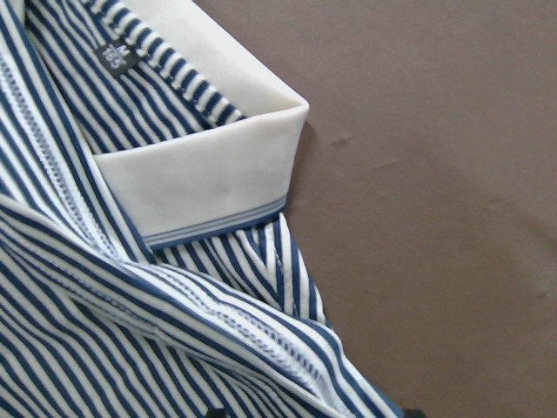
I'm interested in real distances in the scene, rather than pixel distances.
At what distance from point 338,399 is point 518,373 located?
2.62 inches

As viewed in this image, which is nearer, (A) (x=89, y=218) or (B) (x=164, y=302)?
(B) (x=164, y=302)

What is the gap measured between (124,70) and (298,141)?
76 mm

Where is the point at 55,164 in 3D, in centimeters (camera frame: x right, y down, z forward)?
(-9.2, -1.8, 16.5)

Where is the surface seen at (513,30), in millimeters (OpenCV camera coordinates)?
(87, -66, 149)

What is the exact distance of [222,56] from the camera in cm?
15.9

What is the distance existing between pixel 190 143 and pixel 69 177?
0.05 m

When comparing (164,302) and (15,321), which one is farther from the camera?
(15,321)

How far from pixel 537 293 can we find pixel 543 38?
93 mm

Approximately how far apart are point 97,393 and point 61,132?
0.363ft

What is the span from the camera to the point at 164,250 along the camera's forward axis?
0.16 meters

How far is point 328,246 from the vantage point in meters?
0.16

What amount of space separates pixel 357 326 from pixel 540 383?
0.07 metres

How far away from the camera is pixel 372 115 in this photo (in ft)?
0.51

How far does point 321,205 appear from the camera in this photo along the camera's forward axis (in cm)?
15.9

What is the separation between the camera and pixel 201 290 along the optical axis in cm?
14.7

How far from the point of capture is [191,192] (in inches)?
6.22

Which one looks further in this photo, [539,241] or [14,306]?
[14,306]

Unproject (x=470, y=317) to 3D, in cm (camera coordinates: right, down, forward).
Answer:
(7.1, 4.1, 14.9)

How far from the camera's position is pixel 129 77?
0.541 feet

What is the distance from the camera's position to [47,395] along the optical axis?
172 mm
